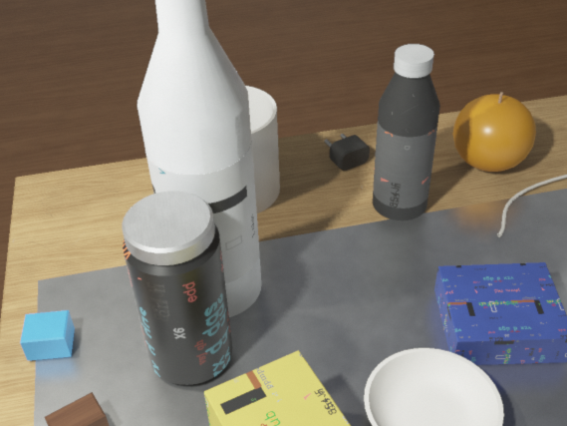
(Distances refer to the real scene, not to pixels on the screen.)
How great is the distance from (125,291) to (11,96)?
1.71 meters

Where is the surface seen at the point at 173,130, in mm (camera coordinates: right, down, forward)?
(-71, -54, 482)

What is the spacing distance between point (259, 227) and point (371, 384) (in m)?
0.21

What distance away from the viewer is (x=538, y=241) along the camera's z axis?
66.2 centimetres

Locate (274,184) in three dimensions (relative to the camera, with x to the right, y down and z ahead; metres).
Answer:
(-0.009, -0.027, 0.704)

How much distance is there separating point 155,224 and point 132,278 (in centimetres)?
4.3

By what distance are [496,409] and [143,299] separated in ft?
0.82

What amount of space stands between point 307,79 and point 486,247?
5.132 feet

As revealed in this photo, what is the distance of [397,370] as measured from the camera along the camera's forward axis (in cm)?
54.8

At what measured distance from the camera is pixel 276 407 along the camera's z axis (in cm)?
46.5

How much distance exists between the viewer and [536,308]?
1.860 feet

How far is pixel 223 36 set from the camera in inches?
93.39

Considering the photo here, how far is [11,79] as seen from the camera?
2.22m

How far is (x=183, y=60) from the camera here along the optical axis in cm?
46.7

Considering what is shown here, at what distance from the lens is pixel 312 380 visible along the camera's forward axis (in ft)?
1.57

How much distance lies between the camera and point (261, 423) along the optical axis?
1.497 ft

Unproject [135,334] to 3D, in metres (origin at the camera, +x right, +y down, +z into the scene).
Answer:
(-0.119, 0.098, 0.595)
